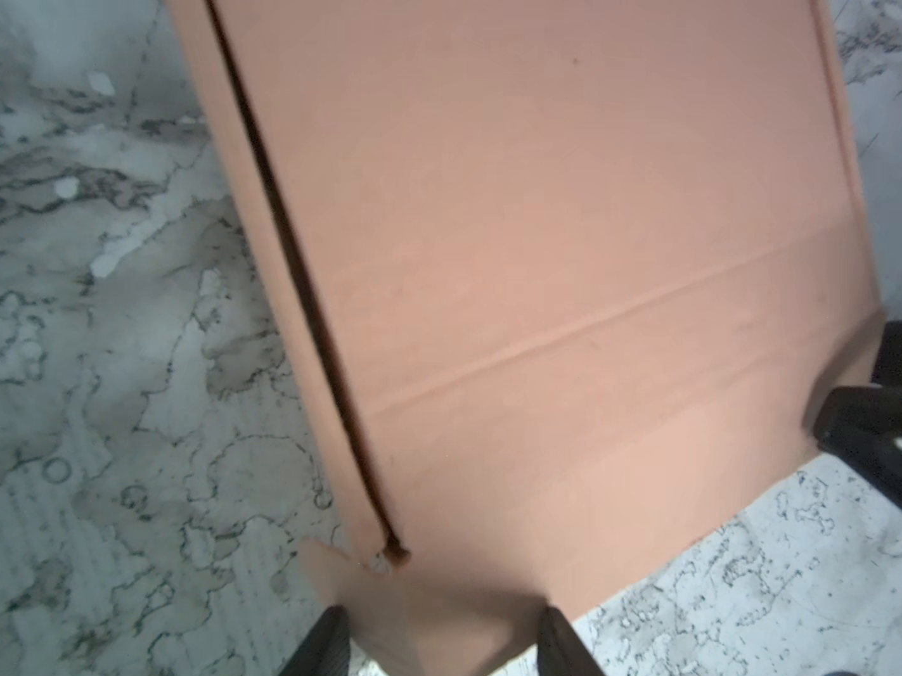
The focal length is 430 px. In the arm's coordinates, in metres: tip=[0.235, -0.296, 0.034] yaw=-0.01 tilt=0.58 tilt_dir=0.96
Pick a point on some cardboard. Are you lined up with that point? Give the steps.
Cardboard: pixel (551, 207)
Spot straight below the gripper: (436, 627)
Gap right in the image ≈ 0.015 m
Gap up in the image ≈ 0.081 m
Image right, in the arm's axes = (cos(yaw), sin(yaw)) = (cos(-0.01), sin(-0.01)) = (1.000, -0.010)
Image up, in the arm's axes = (-sin(yaw), cos(yaw)) = (0.010, 1.000)
Move = gap right × image right + gap up × image up = 0.015 × (1.000, -0.010) + 0.081 × (0.010, 1.000) = (0.016, 0.081) m
Target = tip + move = (0.235, -0.296) + (0.016, 0.081) = (0.251, -0.215) m
Distance to move = √(0.016² + 0.081²) = 0.083 m
Lined up (within 0.02 m)? 0.083 ≥ 0.02, so no
